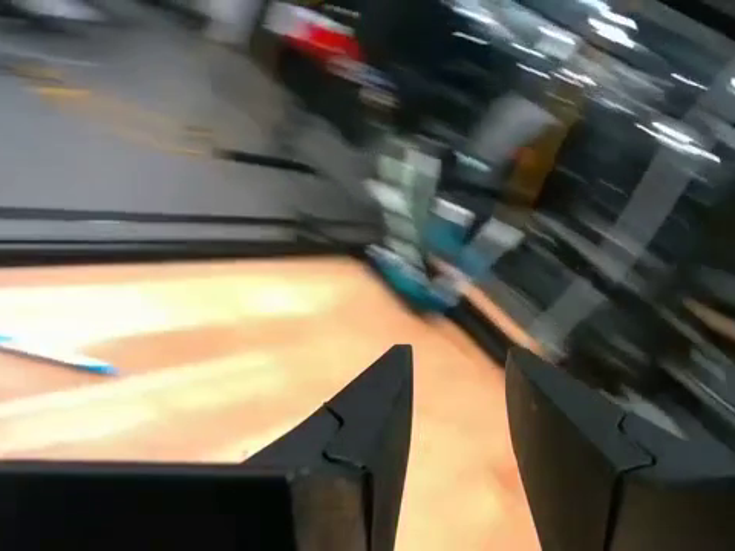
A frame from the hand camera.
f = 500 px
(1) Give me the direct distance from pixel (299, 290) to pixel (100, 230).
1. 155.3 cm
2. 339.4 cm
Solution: 1
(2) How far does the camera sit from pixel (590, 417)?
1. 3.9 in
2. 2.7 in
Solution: 2
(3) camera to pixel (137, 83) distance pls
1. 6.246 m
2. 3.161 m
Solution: 2
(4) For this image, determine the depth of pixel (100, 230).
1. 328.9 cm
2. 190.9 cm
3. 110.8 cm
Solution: 2
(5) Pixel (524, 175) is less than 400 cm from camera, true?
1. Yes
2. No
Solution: 1
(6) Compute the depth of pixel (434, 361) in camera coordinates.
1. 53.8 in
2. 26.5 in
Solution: 2
